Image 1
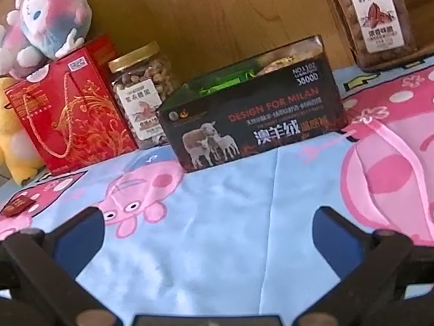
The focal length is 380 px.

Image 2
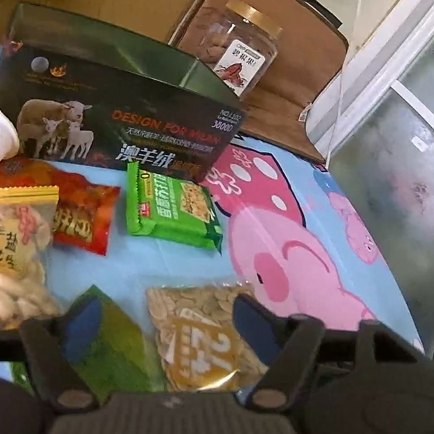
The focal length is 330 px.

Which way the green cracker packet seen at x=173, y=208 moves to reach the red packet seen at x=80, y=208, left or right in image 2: left.
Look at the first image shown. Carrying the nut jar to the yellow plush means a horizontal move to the left in the frame.
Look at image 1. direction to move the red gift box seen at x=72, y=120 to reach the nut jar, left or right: right
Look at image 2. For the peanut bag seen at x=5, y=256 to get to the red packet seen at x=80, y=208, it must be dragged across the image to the right.
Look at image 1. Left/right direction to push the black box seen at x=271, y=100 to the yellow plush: left.
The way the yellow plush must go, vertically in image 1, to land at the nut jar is up.
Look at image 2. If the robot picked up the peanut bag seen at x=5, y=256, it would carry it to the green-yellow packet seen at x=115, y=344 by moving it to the right in the frame.
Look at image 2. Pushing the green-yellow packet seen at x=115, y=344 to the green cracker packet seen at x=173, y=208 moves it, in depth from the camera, farther
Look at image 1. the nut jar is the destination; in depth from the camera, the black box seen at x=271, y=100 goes farther
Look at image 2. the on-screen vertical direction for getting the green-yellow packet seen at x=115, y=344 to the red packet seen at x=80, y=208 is up
